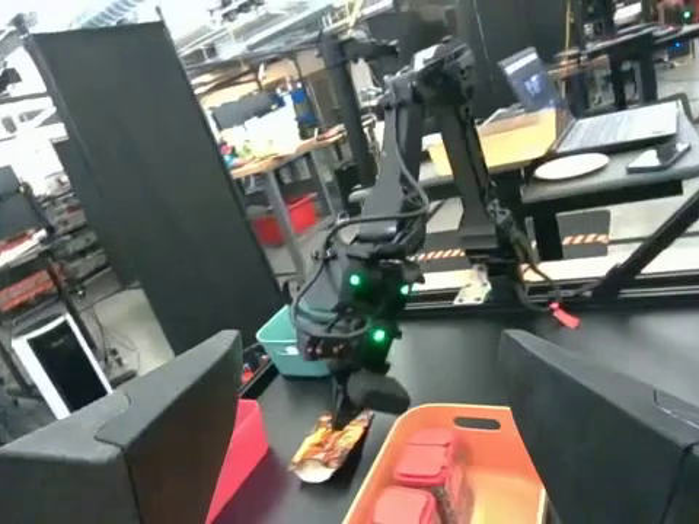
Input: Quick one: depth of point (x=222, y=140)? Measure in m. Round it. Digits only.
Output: 3.2
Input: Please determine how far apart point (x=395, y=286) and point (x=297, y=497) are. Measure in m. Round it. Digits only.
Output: 0.3
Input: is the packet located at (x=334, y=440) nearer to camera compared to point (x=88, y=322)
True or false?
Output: True.
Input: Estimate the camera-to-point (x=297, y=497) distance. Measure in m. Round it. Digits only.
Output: 0.5
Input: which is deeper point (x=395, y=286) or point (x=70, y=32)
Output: point (x=70, y=32)
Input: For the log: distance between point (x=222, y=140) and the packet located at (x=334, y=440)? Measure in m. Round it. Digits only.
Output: 3.0
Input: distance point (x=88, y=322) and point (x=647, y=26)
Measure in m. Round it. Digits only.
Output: 4.7
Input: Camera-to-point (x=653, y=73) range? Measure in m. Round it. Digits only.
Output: 3.4
